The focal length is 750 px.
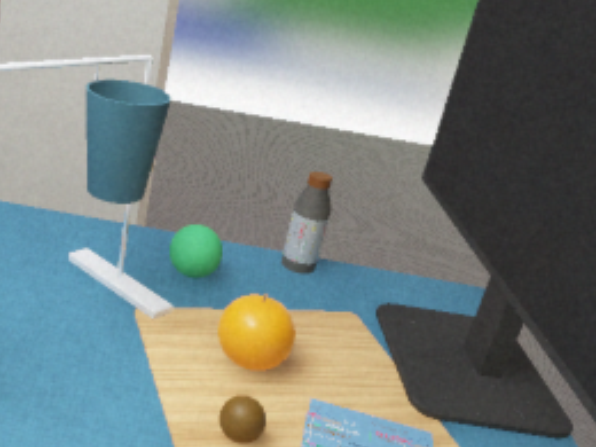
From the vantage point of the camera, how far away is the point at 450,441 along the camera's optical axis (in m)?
0.770

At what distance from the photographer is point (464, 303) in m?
1.063

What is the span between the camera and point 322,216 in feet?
3.294

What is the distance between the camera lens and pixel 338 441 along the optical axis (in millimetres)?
697

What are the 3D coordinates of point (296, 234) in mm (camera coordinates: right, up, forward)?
(-3, -15, 1015)

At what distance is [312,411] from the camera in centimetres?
72.8

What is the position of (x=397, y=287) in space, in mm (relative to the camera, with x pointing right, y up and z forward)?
(132, -87, 1062)

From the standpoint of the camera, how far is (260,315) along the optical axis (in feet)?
2.502

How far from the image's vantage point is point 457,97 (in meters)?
1.051

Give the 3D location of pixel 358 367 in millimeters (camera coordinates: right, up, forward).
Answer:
(64, -159, 850)

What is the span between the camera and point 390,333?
0.916 meters

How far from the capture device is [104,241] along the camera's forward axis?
3.232 feet
